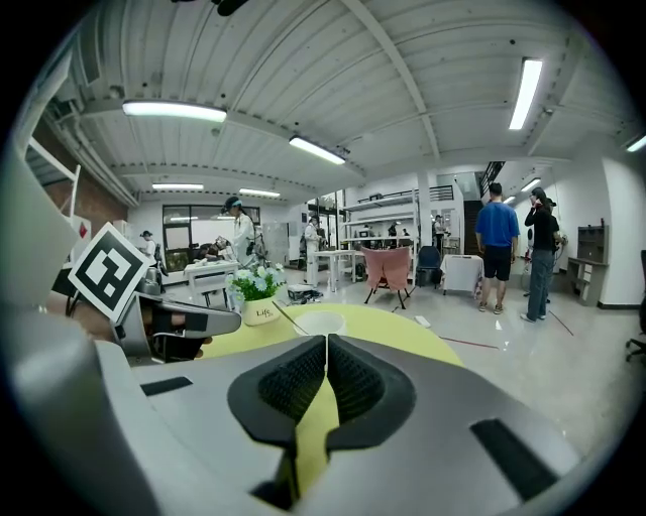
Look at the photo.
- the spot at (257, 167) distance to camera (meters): 3.26
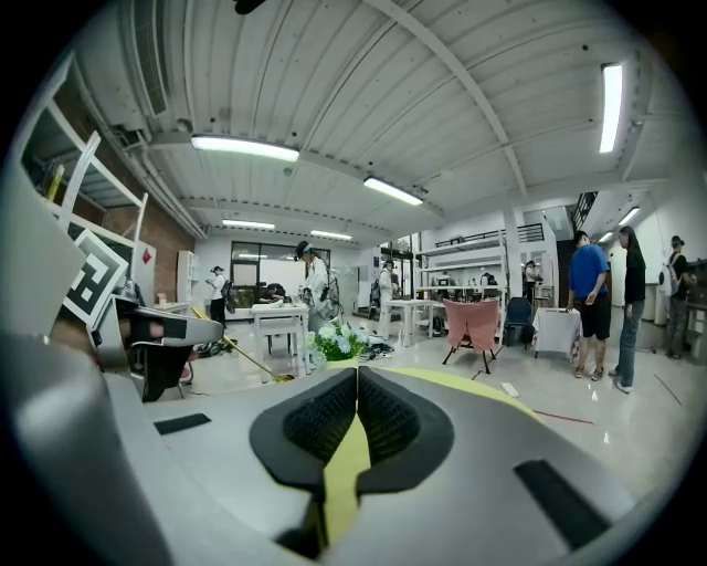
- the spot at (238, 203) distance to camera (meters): 3.11
